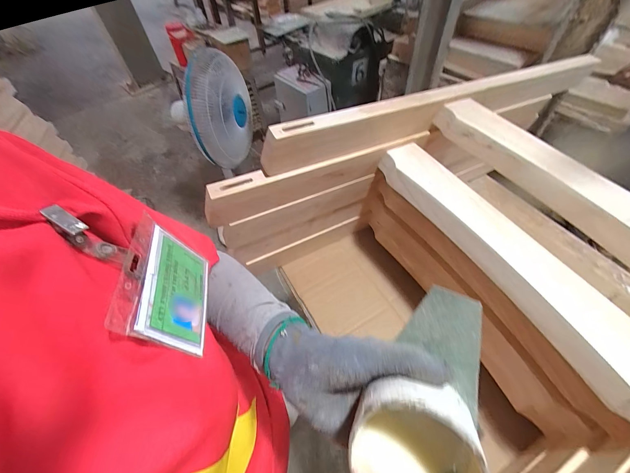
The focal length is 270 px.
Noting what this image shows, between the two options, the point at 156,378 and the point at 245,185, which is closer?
the point at 156,378

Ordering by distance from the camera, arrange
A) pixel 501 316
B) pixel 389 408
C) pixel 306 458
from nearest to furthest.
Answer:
pixel 389 408
pixel 501 316
pixel 306 458

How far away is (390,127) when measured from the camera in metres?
0.450

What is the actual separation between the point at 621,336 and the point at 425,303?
0.291 m

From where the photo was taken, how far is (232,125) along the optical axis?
1138 mm

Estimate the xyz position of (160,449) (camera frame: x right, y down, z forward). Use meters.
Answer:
(-0.096, 0.132, 0.170)

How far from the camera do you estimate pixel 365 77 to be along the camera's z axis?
162.3 cm

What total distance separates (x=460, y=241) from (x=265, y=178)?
30.5cm

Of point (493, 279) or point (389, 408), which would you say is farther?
point (493, 279)

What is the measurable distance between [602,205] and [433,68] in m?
0.962

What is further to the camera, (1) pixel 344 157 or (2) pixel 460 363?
(1) pixel 344 157

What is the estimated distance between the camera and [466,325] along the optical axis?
0.197 metres

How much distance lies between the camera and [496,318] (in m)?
0.401

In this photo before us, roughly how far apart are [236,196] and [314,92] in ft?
4.523

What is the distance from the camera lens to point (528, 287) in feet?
1.127

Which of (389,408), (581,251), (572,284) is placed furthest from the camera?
(581,251)

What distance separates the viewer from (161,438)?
0.173m

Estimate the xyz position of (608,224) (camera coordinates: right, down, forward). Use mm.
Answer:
(345, -14, 324)

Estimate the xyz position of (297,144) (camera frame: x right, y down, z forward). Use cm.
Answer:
(-2.4, -13.1, 39.0)

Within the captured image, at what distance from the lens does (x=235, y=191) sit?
0.399m

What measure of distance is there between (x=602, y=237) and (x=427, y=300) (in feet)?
0.965

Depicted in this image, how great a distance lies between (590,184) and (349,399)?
388mm

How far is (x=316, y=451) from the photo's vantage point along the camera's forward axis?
1.045m
